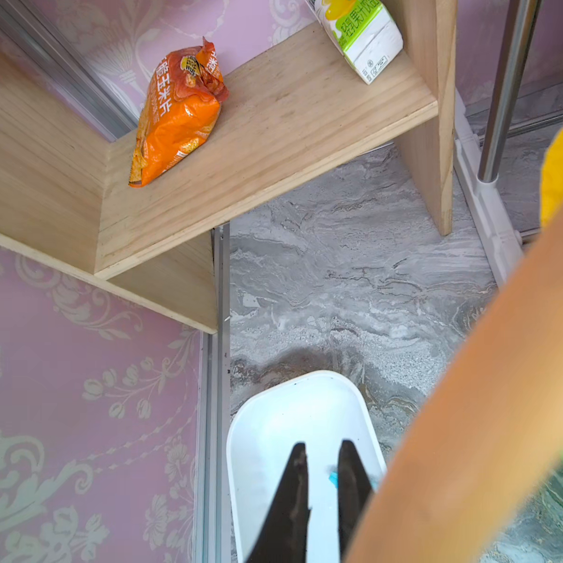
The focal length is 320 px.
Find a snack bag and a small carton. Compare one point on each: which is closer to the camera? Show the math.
Snack bag: at (174, 112), depth: about 30.3 cm
Small carton: at (360, 34), depth: about 26.1 cm
Comparison: 26.1 < 30.3
Closer: small carton
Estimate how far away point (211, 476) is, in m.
0.44
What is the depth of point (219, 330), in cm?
51.3
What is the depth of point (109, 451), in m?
0.35
